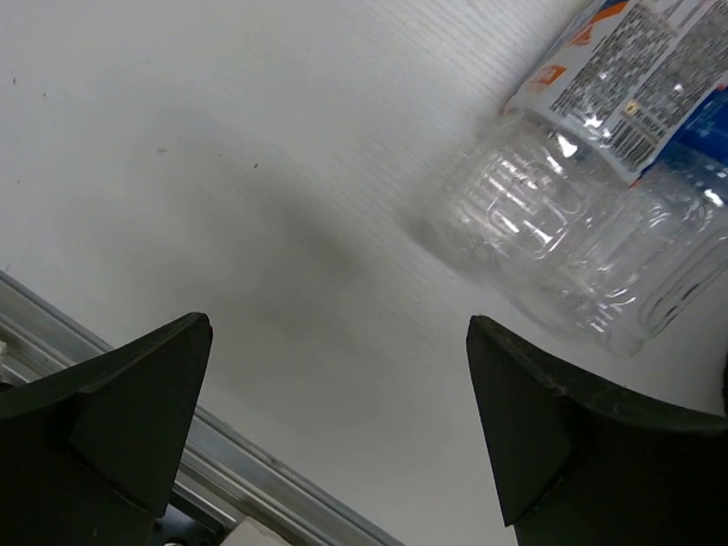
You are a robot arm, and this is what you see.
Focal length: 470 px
The z-distance from the camera to point 391,496 is 13.0in.
The distance separating point 138,537 and point 573,485 is roughly 3.6in.
The range from the camera to point 77,209 is 11.2in.
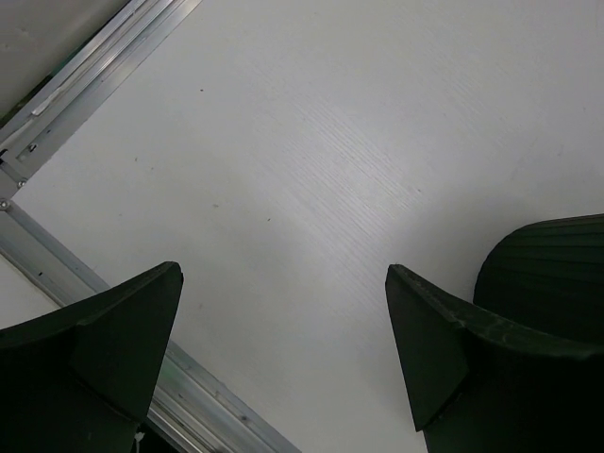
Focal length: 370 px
The z-distance from the camera to point 364,260 is 15.6in.
The distance separating point 364,260 and point 528,421 is roughly 13.3in.
The range from the camera to point 43,421 is 2.8in.
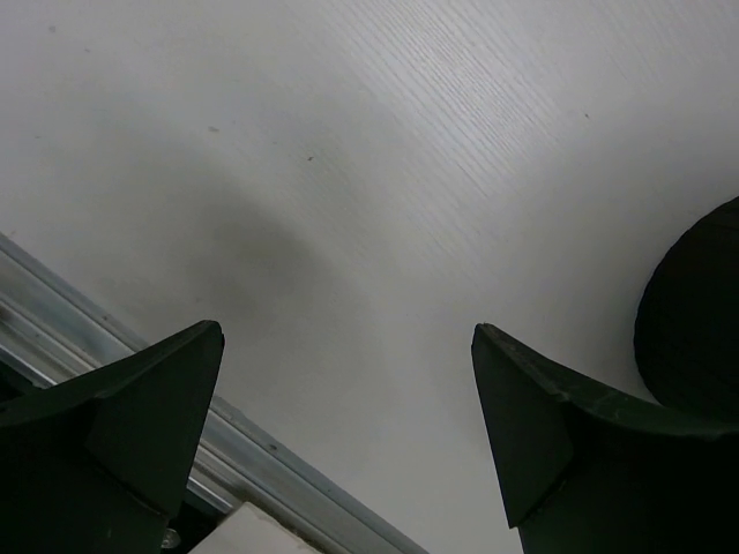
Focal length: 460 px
The z-distance from the camera to point 151,459 is 4.0in.
The distance separating point 95,238 and point 151,459 is roughly 8.4in.
The range from the camera to point 68,202 is 10.4in.
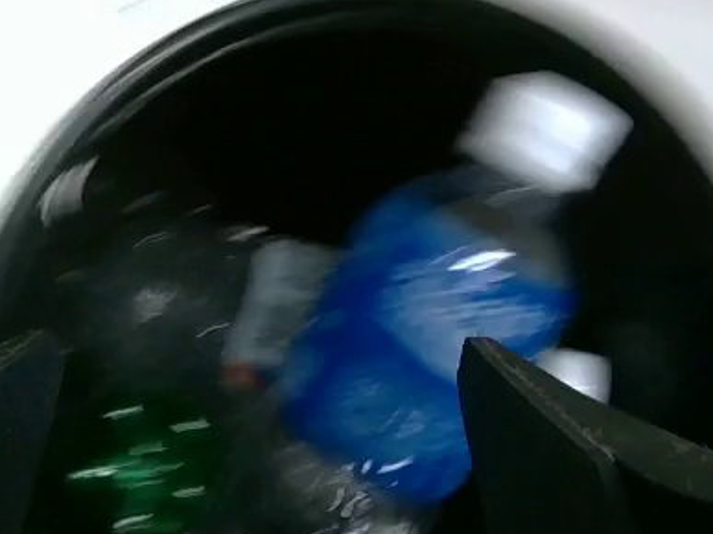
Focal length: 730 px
The z-distance from the camera to point 450,43 is 8.2in.
The distance separating point 632,301 and point 656,290 is roughly 0.4in.
The range from the camera to point 656,290 is 10.2in.
